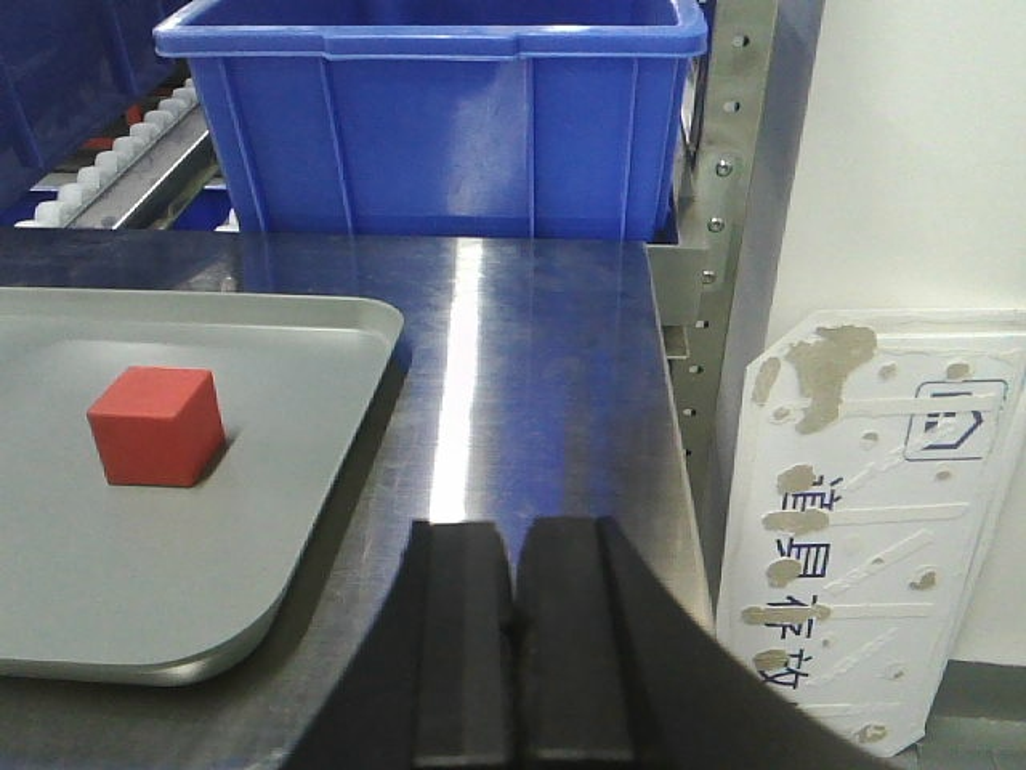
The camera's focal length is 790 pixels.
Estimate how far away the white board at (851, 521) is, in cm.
90.5
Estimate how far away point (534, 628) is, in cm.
8.8
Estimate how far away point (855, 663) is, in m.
0.977
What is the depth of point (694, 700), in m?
0.072
